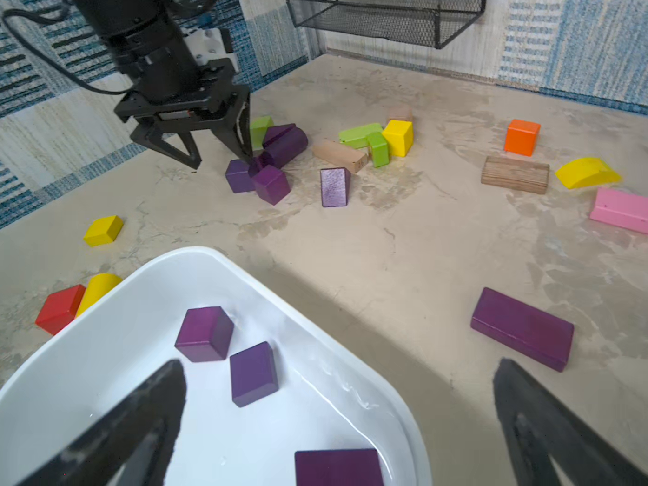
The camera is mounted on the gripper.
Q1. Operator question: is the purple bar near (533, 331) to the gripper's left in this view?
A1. No.

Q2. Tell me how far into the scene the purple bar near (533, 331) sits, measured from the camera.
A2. The range from the camera to the purple bar near (533, 331) is 21.4 cm.

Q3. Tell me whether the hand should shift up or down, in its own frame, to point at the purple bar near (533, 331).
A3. In the gripper frame, the vertical direction toward the purple bar near (533, 331) is down.

